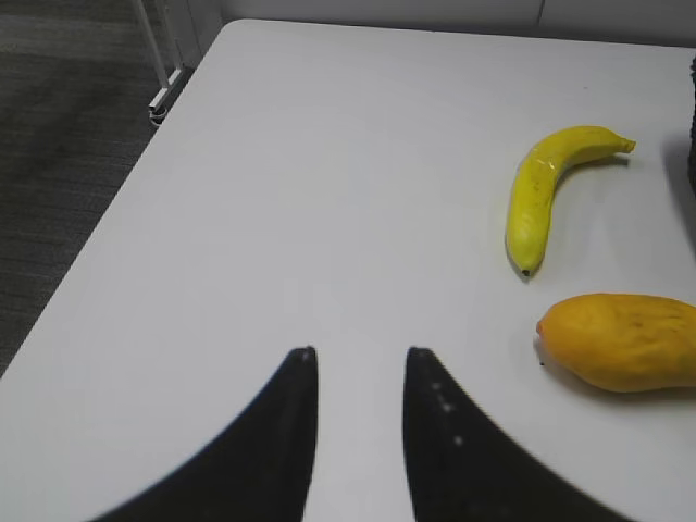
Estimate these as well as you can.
What's the straight-line gap from fingertip to the banana at (544,190)?
about 0.321 m
